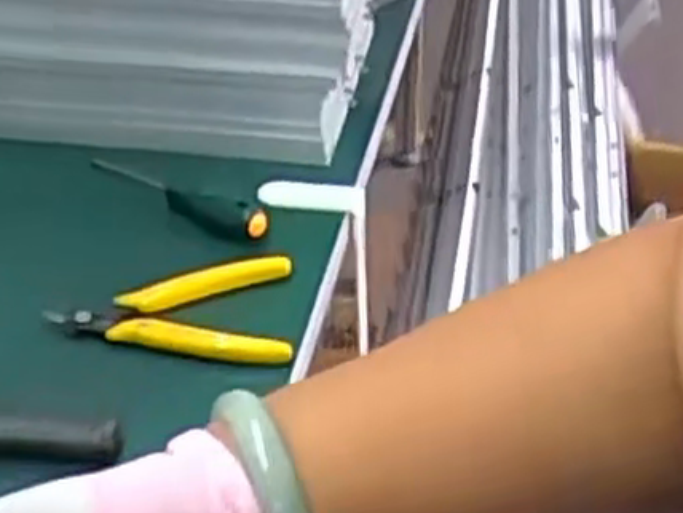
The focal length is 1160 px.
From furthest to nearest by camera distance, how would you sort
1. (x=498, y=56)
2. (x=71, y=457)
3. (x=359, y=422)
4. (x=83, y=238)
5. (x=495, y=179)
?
(x=498, y=56) → (x=495, y=179) → (x=83, y=238) → (x=71, y=457) → (x=359, y=422)

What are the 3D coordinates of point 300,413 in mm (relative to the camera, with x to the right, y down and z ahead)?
(-14, 53, 402)

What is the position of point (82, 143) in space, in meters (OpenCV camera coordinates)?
(-0.163, -0.072, 0.750)

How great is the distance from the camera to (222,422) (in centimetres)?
40.9

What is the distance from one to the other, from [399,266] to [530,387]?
0.556 meters

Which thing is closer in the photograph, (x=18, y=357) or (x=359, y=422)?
(x=359, y=422)

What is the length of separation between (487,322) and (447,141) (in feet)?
2.259

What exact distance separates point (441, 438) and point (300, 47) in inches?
13.71

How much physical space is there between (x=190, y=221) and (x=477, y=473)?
31.7cm

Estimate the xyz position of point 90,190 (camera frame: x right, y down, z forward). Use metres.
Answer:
(-0.147, -0.039, 0.698)

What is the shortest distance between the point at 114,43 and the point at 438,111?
1.604 ft

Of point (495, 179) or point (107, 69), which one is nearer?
point (107, 69)

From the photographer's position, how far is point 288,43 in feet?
2.250

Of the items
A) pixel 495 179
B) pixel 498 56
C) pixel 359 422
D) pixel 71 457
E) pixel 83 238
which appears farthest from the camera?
pixel 498 56

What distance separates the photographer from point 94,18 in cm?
69.3

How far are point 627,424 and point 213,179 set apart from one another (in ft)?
1.223

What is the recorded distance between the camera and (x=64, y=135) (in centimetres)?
74.8

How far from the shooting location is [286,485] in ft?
1.282

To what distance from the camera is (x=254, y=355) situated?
0.578 m

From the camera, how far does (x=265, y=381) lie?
0.577 meters

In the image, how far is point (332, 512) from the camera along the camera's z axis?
1.302 feet

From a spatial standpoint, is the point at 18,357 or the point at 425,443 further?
the point at 18,357

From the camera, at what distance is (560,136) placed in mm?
985
